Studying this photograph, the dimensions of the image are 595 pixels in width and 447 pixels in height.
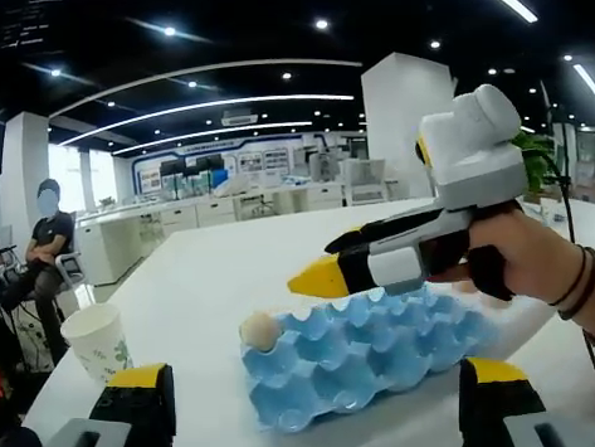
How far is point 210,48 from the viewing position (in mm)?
3103

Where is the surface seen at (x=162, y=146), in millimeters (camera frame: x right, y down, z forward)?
(-3393, -1964, 5932)

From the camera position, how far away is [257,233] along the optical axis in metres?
0.87

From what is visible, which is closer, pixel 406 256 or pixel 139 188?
pixel 406 256

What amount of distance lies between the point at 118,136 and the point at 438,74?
7.18m

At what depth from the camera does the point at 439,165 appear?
0.15 m

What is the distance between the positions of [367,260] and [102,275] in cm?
345.4

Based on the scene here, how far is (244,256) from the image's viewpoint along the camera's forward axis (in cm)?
65.3

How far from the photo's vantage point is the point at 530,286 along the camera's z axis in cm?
13.2

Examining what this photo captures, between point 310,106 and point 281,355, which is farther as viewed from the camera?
point 310,106

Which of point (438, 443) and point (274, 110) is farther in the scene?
point (274, 110)

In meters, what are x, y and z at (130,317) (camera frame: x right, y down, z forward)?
(-0.288, 0.154, 0.370)

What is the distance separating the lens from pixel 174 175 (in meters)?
5.76

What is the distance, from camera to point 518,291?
0.14 meters

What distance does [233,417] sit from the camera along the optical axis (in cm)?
18.0

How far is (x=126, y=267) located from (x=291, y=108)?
4.80 m

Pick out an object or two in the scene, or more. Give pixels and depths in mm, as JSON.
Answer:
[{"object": "paper cup", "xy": [100, 340], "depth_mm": 181}, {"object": "table", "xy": [225, 275], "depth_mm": 537}]

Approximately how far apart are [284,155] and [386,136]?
10.070 ft
